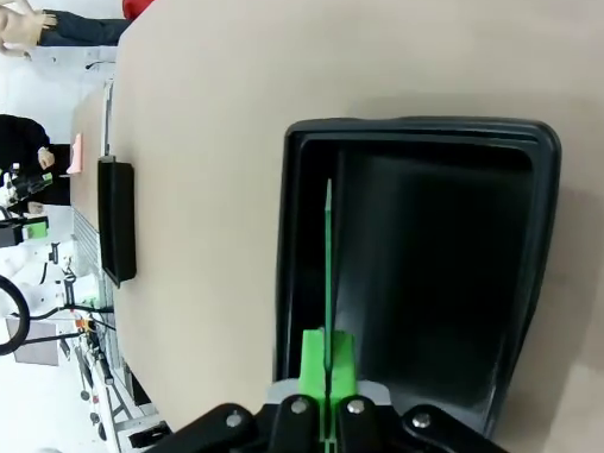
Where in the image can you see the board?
[328,266]

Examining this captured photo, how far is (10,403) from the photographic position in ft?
7.934

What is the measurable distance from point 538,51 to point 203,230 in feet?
1.024

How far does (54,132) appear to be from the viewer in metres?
2.757

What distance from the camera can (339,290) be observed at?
234 millimetres

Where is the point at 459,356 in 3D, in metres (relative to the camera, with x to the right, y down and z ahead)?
(0.069, 0.057, 0.172)

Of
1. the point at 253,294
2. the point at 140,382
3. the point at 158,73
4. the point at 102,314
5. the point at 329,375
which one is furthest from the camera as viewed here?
the point at 102,314

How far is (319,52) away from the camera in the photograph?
0.788 feet

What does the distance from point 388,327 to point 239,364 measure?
180 mm

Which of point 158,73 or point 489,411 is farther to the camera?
point 158,73

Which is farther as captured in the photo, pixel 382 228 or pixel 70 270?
pixel 70 270

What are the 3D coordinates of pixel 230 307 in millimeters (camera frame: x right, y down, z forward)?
(-61, 68, 349)

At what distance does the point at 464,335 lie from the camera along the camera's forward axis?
6.69 inches

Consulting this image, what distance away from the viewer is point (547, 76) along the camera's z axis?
0.444ft

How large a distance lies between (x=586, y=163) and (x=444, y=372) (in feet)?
0.362

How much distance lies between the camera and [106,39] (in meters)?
2.465

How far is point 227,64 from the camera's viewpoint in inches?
13.12

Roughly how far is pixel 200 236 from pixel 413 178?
0.248 meters
